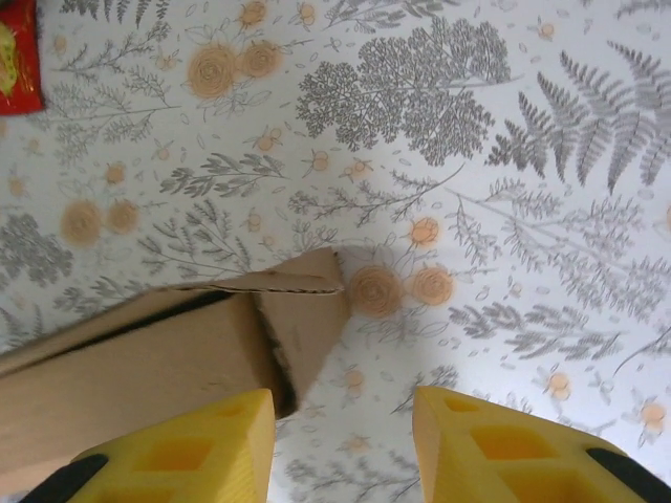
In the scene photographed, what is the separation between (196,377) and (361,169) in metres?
0.205

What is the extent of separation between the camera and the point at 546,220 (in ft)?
0.907

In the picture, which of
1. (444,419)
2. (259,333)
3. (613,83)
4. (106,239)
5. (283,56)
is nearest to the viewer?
(444,419)

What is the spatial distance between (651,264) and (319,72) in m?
0.266

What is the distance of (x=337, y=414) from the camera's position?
0.301 m

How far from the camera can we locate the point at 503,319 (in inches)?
11.03

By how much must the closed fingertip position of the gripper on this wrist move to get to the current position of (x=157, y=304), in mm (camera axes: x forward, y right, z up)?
(44, -62, 18)

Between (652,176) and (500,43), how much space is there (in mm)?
135

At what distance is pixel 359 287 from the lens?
0.301m

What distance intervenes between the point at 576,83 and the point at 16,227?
470 millimetres

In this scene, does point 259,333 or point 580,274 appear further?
point 580,274

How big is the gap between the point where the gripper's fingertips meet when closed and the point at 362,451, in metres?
0.232

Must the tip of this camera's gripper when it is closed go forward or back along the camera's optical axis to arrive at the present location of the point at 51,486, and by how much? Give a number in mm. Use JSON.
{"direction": "back", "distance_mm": 36}

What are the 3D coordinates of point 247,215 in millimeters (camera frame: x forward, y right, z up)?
(320, -71, 28)

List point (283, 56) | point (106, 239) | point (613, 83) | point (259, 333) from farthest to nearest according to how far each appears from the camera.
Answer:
point (106, 239) > point (283, 56) > point (613, 83) > point (259, 333)

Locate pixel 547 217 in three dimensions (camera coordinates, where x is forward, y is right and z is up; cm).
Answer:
(27.6, 14.2, 2.3)

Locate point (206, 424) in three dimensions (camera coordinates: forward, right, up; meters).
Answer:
(0.073, -0.024, -0.031)

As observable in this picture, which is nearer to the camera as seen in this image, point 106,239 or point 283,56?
point 283,56

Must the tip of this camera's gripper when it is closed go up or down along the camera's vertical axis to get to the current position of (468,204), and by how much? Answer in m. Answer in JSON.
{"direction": "up", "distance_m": 0.068}

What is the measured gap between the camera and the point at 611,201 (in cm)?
26.9

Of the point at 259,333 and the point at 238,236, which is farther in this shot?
the point at 238,236

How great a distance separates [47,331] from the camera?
0.355 meters

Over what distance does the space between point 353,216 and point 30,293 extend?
11.70 inches

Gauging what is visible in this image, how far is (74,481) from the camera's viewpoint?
0.189 ft

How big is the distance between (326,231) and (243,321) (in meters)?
0.178

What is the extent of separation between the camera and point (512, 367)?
0.278 meters

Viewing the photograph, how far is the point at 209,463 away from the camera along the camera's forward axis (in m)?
0.062
